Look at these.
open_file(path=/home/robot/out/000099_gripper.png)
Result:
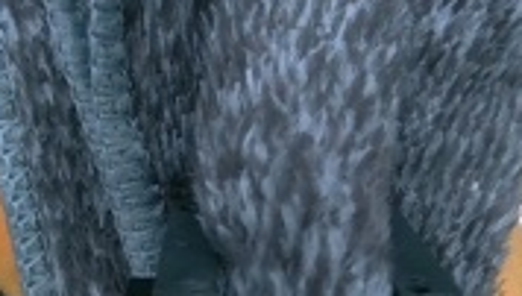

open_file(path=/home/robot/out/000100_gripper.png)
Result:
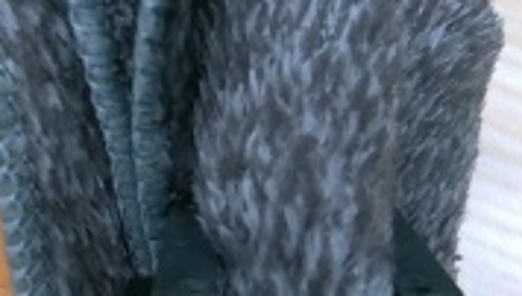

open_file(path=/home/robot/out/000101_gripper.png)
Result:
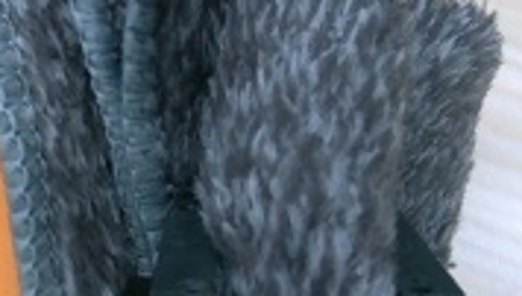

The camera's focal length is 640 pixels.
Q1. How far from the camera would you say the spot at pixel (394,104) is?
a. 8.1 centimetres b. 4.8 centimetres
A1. a.

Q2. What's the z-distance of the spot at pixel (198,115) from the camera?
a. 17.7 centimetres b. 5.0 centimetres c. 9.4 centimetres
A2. c.

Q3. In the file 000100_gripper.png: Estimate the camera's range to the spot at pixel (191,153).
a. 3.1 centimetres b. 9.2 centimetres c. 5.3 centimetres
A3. b.

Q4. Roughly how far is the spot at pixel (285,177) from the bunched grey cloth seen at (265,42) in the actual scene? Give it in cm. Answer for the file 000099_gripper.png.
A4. 1.8 centimetres

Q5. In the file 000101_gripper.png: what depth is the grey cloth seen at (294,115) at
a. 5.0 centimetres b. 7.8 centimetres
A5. b.

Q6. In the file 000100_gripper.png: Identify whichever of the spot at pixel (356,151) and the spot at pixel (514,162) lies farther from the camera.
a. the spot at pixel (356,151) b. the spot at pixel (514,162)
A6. b.

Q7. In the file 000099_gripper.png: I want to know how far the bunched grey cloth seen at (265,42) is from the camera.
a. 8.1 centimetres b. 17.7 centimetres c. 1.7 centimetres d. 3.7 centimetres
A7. a.

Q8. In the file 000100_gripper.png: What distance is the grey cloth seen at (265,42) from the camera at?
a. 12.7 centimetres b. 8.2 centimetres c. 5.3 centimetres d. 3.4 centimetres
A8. b.

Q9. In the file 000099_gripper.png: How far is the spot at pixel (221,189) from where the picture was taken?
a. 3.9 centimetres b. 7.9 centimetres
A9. b.

